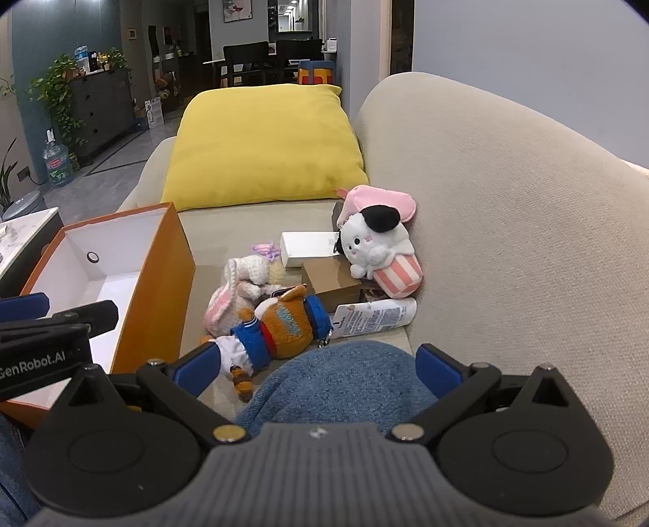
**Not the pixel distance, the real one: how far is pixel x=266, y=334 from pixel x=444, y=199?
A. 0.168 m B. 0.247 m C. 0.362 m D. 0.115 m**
B

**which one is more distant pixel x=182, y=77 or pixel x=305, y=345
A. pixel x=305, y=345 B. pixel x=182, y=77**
B

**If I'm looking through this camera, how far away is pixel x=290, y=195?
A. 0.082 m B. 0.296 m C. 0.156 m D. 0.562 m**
D

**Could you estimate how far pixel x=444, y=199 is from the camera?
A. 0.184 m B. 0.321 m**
B

